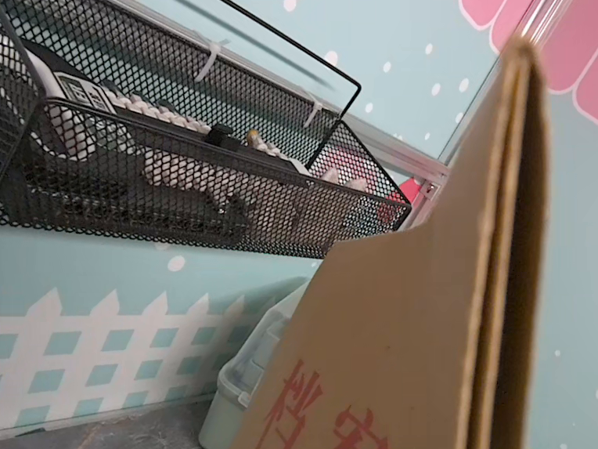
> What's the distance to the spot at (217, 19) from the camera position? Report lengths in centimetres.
around 55.5cm
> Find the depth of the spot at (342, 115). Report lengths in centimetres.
around 64.7cm
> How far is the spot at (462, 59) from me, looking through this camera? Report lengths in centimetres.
around 80.0cm
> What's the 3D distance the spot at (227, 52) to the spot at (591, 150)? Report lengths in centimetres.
around 54.3cm
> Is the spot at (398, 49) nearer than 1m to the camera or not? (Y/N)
Y
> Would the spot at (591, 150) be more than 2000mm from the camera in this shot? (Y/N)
N
